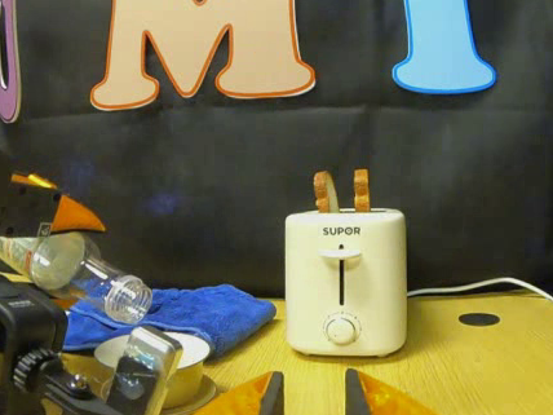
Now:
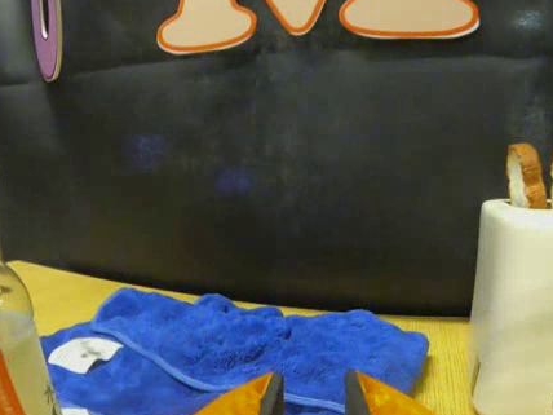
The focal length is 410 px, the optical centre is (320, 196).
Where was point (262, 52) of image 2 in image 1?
[164, 108]
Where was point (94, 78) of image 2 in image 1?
[43, 123]
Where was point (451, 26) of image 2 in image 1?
[294, 87]
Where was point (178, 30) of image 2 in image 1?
[105, 93]
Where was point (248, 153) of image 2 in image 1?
[154, 180]
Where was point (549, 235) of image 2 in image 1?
[306, 228]
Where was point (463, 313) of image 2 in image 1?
hidden
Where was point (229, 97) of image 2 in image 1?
[141, 141]
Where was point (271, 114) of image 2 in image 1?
[170, 153]
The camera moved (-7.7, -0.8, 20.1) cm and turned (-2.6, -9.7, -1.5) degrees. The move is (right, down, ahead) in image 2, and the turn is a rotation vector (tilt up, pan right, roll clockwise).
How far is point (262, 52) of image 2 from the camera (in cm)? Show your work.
In image 1: (164, 108)
Lens distortion: too large to triangulate
Depth: about 44.6 cm
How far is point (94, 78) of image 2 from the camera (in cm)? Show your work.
In image 1: (43, 123)
Lens distortion: too large to triangulate
Depth: about 49.9 cm
